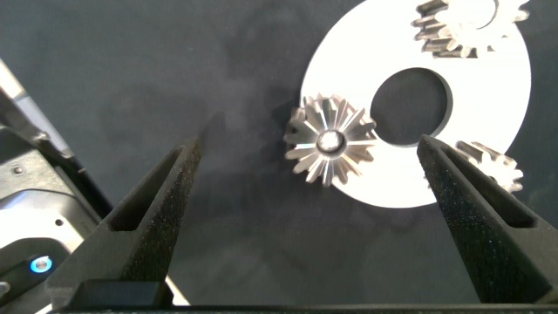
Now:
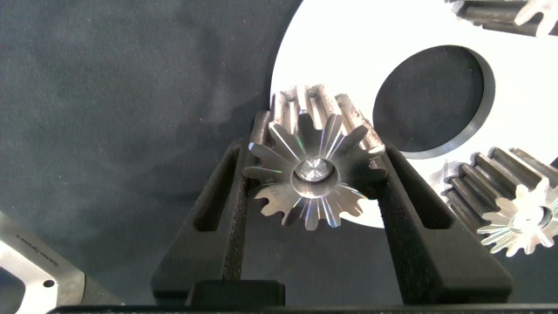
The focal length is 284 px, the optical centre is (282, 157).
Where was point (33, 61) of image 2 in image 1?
[150, 74]
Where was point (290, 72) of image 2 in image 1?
[315, 83]
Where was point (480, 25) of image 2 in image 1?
[434, 54]
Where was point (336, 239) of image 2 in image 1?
[346, 219]
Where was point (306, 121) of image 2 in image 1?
[327, 105]
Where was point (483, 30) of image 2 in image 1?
[437, 58]
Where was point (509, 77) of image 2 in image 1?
[461, 89]
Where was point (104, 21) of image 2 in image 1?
[200, 50]
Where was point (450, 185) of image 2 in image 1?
hidden
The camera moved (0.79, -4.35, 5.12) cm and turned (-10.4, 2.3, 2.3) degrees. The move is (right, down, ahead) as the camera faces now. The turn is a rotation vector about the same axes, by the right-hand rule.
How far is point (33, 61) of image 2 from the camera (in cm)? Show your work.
Same point in image 1: (150, 74)
Lens distortion: small
Without the rotation = (150, 74) rotated by (10.4, -2.3, -2.3) degrees = (121, 18)
Shift in x = 121 - 33 = 88 px
Pixels from centre = 121 - 282 = -161 px
Depth = (focal length * move right - pixels from centre * move ahead) / shift = (284 * 0.79 - (-161) * 5.12) / 88 = (224.36 - (-824.32)) / 88 = 1048.68 / 88 = 11.9 cm
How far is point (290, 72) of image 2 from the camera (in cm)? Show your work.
Same point in image 1: (315, 83)
Lens distortion: small
Without the rotation = (315, 83) rotated by (10.4, -2.3, -2.3) degrees = (301, 24)
Shift in y = 24 - 72 = -48 px
Pixels from centre = 24 - 157 = -133 px
Depth = (focal length * move down - pixels from centre * move ahead) / shift = (284 * (-4.35) - (-133) * 5.12) / (-48) = (-1235.4 - (-680.96)) / (-48) = -554.44 / (-48) = 11.6 cm
